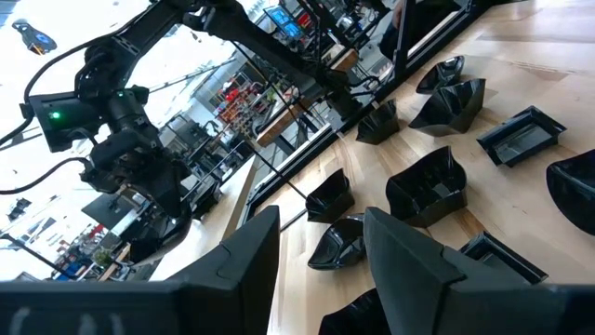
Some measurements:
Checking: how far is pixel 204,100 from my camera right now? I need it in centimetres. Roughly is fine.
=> Pixel 204,100 sits about 422 cm away.
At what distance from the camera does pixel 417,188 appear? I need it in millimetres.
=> The camera is 371 mm from pixel 417,188.
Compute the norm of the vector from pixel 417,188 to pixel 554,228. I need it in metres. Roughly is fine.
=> About 0.15 m, straight-line.
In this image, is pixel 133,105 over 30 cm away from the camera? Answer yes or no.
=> yes
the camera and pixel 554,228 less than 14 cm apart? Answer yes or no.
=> no
